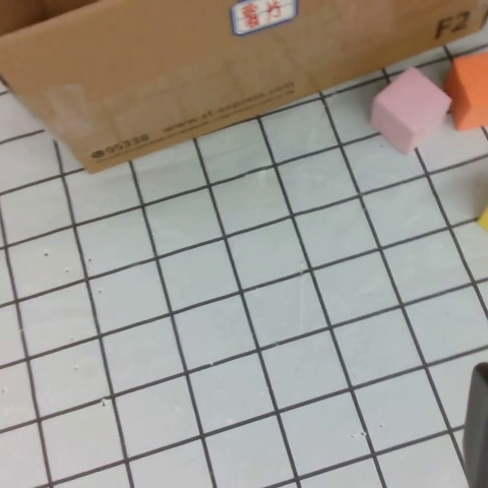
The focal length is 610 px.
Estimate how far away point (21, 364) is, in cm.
40.3
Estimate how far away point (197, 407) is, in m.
0.387
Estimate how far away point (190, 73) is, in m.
0.363
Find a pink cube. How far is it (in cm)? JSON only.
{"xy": [408, 111], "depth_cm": 40.1}
